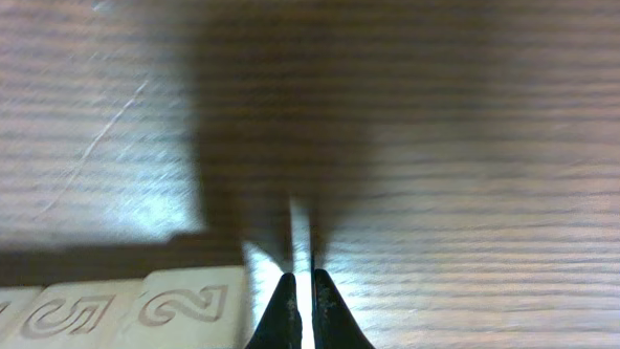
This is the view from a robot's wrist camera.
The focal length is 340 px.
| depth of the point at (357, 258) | 10.3 cm |
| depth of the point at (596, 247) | 11.0 cm |
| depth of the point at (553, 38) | 8.5 cm |
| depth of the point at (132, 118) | 8.3 cm |
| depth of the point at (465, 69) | 8.6 cm |
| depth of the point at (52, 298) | 9.3 cm |
